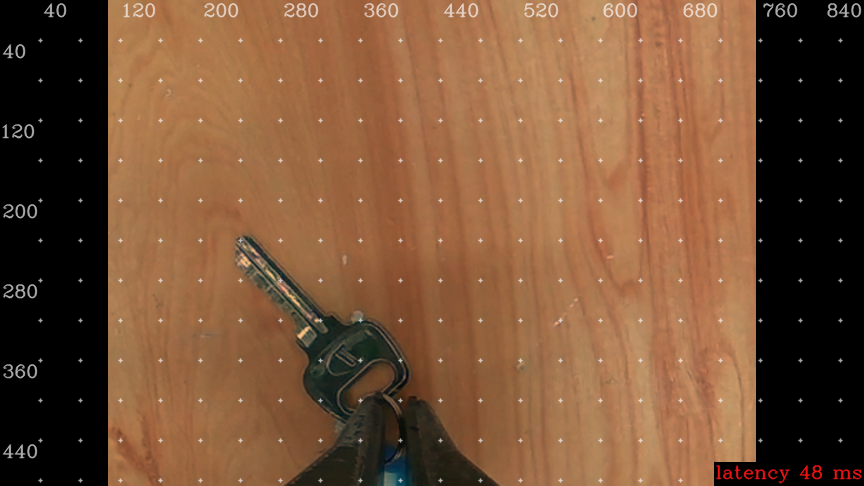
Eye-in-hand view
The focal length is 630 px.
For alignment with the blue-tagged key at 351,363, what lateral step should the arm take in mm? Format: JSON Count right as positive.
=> {"right_mm": -11}
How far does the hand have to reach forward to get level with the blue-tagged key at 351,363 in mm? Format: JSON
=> {"value_mm": 10}
